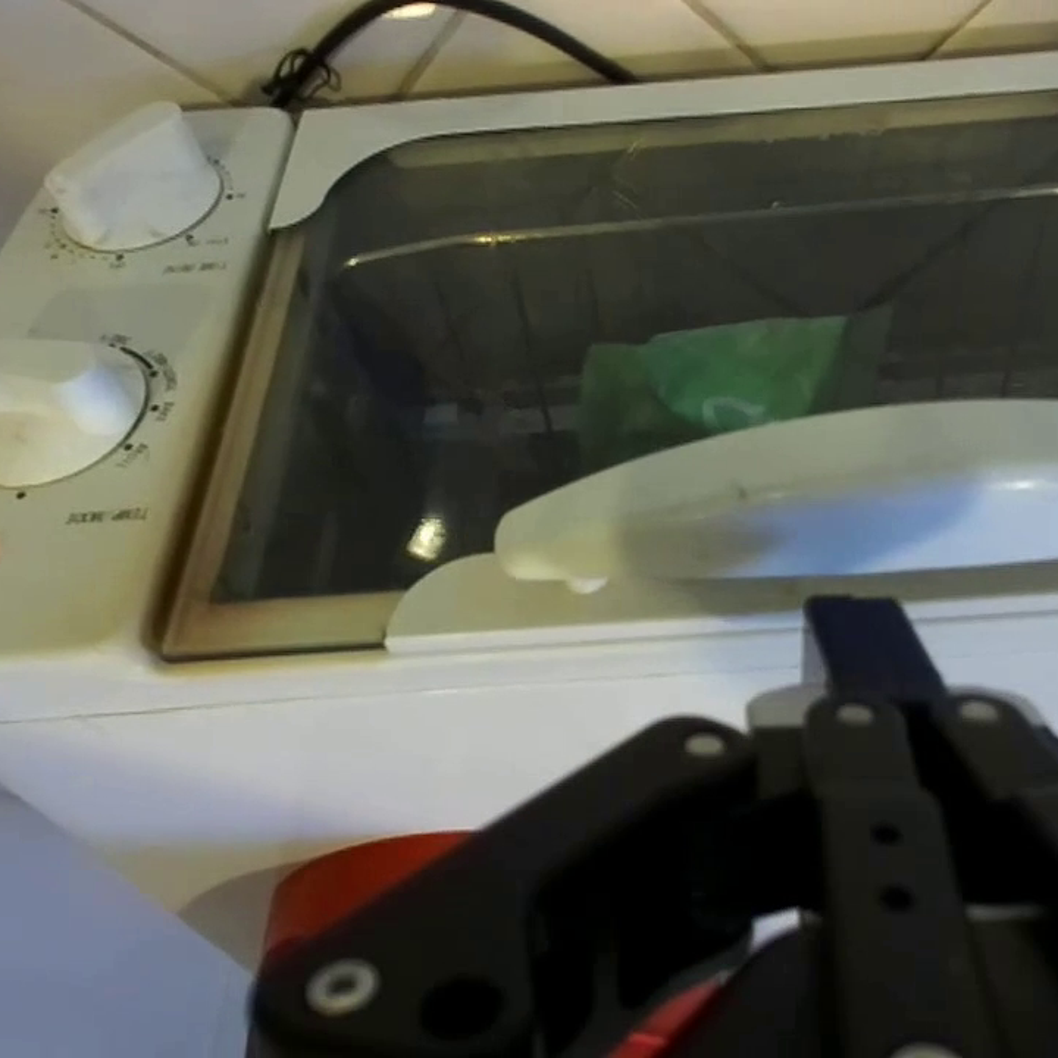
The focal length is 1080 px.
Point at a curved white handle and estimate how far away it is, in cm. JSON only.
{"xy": [967, 482], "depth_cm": 16.8}
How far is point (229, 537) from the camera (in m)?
0.214
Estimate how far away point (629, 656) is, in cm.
19.6
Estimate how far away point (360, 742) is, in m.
0.219
